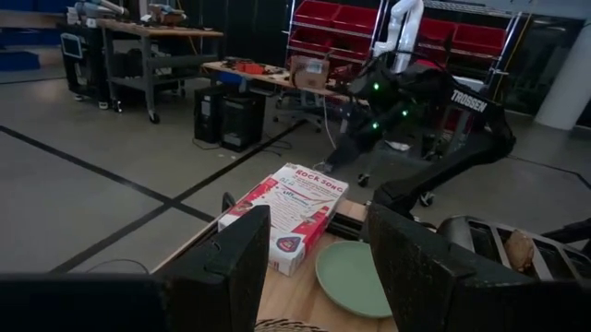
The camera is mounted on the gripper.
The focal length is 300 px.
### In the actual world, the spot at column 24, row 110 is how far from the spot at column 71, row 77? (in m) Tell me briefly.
Close to 0.68 meters.

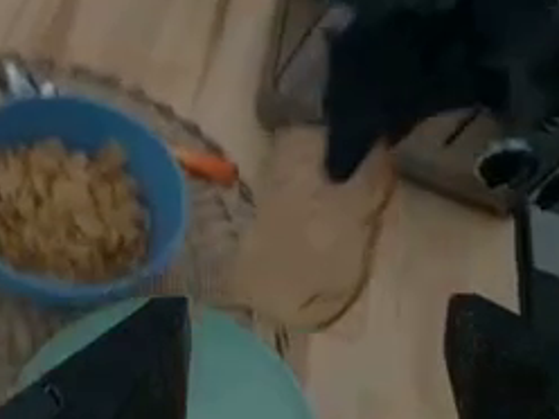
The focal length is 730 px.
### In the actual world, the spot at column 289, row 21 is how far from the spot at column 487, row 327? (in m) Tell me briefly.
Close to 0.62 meters.

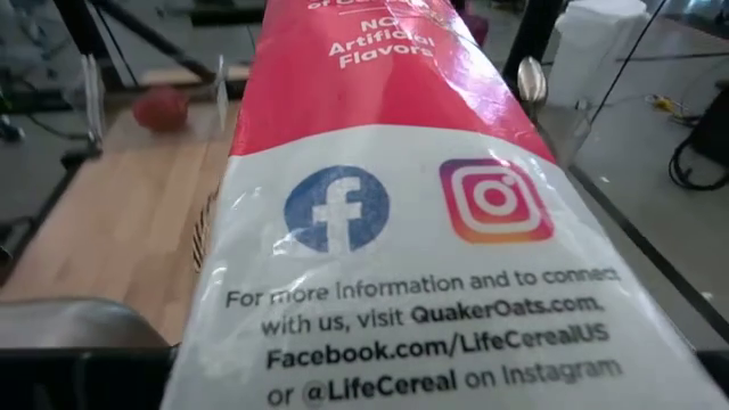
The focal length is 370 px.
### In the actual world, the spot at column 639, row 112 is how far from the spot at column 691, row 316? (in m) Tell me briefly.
Close to 1.60 meters.

